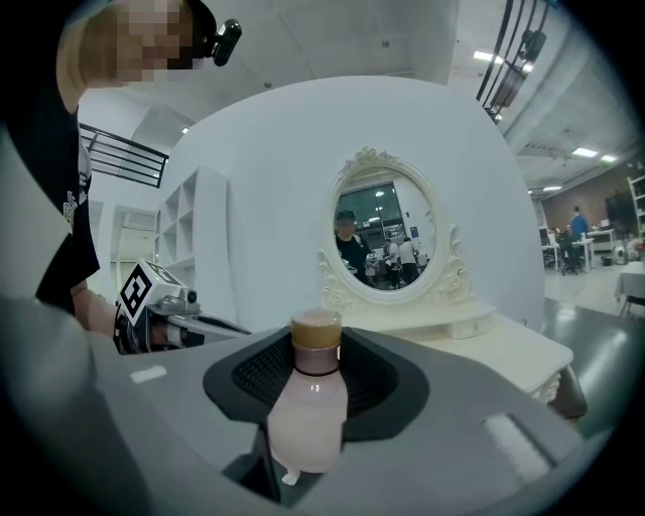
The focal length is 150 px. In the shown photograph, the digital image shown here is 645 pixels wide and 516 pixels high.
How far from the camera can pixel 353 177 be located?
0.673 m

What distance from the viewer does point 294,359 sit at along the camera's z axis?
0.315 ft

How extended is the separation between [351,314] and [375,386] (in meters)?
0.624

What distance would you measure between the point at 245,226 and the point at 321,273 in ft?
2.033

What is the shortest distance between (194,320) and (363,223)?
67.1cm

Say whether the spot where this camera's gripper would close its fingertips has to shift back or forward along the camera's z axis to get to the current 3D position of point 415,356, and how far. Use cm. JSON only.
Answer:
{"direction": "back", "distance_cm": 4.8}

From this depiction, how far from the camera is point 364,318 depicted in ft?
2.020

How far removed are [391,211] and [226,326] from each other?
69.9 centimetres

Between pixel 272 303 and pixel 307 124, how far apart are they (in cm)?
109.8

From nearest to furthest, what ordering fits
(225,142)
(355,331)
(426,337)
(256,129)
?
(355,331) < (426,337) < (256,129) < (225,142)

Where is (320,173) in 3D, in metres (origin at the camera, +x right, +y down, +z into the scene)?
(-0.005, -0.415, 0.725)

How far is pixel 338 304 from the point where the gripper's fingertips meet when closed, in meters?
0.577

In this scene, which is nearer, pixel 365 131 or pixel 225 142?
pixel 365 131

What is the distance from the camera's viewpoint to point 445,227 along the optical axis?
0.513 m

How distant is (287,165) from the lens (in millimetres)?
811

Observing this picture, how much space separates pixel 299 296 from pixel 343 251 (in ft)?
1.056

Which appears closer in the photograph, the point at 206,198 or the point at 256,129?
the point at 206,198

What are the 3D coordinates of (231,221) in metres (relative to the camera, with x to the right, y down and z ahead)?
(-0.648, -0.242, 0.986)

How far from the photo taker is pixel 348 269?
2.215 ft

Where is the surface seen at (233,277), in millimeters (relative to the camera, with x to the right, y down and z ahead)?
(-607, 156, 954)

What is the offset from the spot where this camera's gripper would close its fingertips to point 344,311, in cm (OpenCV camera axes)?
(10.7, 20.3, 54.9)

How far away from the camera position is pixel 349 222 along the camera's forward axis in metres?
0.694

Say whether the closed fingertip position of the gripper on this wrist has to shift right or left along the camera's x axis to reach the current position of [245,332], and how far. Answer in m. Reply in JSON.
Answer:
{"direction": "left", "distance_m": 0.087}

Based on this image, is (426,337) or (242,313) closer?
(426,337)

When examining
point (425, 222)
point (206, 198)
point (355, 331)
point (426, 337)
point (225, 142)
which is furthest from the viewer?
point (225, 142)

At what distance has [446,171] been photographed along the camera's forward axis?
1.669 feet

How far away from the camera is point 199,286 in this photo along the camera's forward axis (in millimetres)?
730
